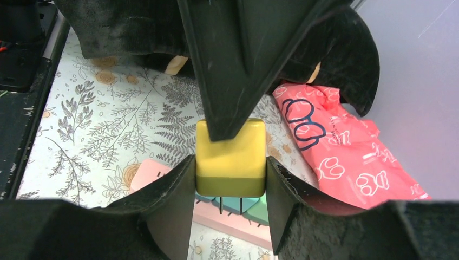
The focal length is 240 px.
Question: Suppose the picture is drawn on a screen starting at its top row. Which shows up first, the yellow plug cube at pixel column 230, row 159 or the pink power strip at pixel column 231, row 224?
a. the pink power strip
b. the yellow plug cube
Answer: b.

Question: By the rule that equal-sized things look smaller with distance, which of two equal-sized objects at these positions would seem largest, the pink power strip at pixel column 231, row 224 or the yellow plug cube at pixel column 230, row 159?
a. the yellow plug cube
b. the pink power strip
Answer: a.

